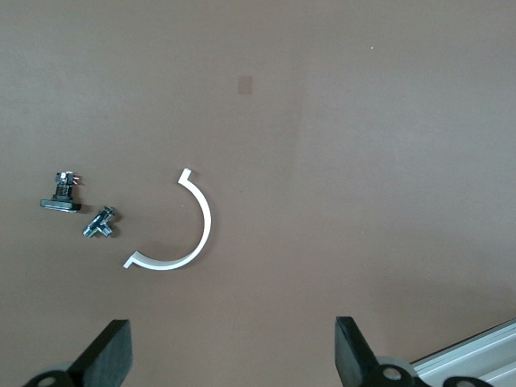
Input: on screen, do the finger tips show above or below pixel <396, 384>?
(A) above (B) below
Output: A
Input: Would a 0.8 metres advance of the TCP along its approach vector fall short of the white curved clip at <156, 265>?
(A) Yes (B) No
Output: B
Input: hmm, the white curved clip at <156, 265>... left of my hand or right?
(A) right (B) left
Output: B
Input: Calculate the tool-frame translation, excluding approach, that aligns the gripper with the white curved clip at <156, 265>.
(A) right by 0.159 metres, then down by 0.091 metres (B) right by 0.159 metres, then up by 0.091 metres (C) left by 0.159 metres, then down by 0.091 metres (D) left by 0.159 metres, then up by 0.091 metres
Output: C
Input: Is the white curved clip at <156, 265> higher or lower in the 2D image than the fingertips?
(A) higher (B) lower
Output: A
